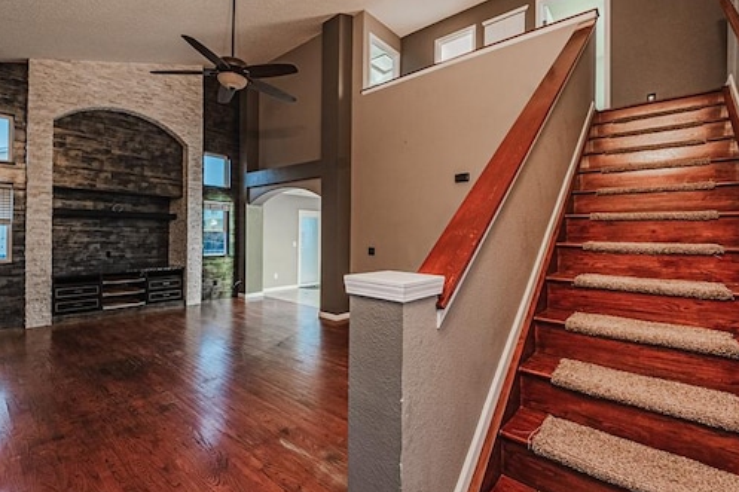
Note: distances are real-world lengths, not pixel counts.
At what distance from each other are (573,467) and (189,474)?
1885 millimetres

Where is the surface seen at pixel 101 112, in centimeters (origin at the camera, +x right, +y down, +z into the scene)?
(-438, -220, 624)

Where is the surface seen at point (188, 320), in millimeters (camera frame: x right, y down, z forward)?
(-2733, 1106, 5889)

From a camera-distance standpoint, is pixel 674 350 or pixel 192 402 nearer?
pixel 674 350

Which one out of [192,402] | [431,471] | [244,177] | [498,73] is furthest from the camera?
[244,177]

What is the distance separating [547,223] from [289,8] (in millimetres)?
4819

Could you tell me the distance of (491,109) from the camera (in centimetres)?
445

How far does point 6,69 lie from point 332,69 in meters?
4.55

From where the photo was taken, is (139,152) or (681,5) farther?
(139,152)

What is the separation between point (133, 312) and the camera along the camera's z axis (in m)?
6.32

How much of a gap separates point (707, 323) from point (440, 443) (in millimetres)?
1384

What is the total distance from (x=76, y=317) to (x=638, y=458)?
695 centimetres

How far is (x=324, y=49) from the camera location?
6.12 m

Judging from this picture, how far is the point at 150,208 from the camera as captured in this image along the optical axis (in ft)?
22.8

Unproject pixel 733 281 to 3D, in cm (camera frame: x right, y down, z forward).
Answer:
(181, 17, 199)

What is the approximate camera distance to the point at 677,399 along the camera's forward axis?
1510 millimetres

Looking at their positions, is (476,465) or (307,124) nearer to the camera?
(476,465)

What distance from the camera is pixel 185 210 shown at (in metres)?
7.03

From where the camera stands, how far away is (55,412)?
9.38 ft

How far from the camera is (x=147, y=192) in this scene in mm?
6702

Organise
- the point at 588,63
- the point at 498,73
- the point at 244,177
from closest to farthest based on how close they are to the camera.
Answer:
1. the point at 588,63
2. the point at 498,73
3. the point at 244,177

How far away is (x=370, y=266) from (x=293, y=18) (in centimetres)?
385

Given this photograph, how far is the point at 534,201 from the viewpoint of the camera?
7.28ft
